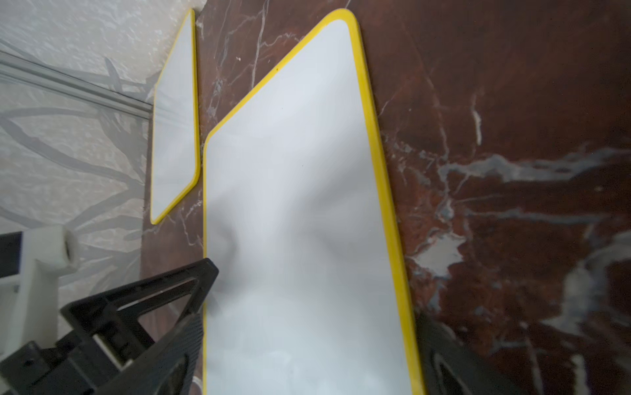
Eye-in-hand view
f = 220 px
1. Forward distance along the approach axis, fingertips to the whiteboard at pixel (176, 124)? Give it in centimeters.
Close to 30.7 cm.
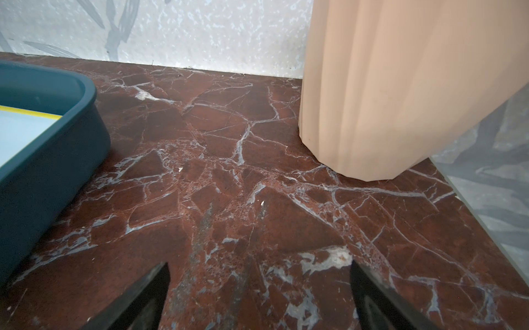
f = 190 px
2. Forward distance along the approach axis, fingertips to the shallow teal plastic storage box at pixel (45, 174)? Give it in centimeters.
Close to 5.9 cm.
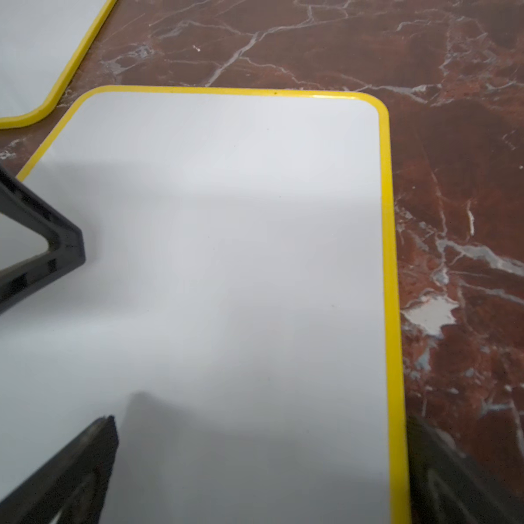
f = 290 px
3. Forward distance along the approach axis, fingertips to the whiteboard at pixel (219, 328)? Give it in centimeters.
Close to 3.4 cm.
